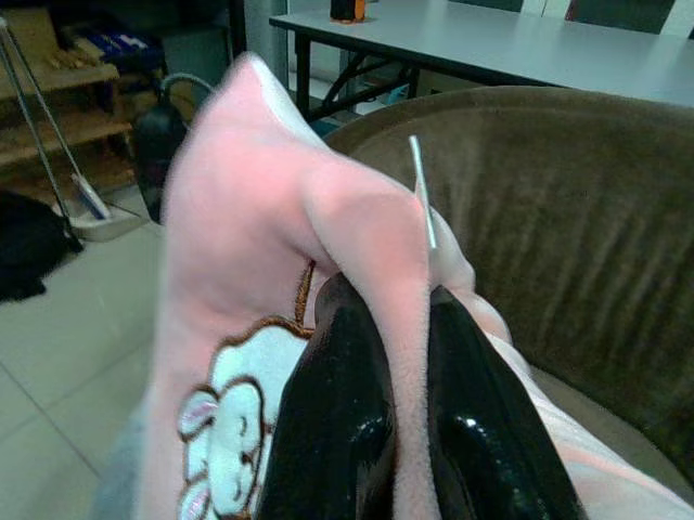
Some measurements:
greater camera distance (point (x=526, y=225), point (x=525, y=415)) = point (x=526, y=225)
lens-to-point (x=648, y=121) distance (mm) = 561
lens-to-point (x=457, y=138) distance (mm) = 612
